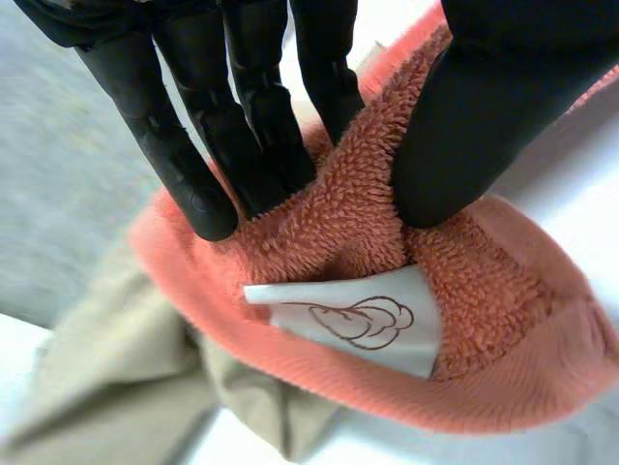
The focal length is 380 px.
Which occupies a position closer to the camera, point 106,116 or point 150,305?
point 150,305

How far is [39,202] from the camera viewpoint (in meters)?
0.504

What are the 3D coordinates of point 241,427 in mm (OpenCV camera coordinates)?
(-36, 99, 196)

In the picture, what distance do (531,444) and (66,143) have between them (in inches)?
22.87

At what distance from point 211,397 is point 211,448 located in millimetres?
25

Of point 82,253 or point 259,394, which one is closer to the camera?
point 259,394

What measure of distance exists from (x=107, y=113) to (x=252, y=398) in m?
0.486

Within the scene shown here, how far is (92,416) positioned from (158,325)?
0.167 feet

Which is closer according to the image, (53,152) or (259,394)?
(259,394)

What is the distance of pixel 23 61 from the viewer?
0.456 meters

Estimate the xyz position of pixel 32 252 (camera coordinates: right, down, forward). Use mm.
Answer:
(-381, 23, 516)

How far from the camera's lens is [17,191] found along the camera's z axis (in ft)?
1.603

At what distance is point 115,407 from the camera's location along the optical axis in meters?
0.188

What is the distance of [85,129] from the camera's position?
0.507m

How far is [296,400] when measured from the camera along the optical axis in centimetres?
17.9

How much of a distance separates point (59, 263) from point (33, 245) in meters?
0.041

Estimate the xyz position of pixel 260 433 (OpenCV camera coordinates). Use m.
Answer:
(-0.022, 0.089, 0.170)

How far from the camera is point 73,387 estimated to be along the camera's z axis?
0.177 m

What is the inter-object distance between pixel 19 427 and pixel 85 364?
3.4cm

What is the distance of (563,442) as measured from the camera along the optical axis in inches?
4.29

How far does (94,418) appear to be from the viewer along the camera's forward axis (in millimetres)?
182
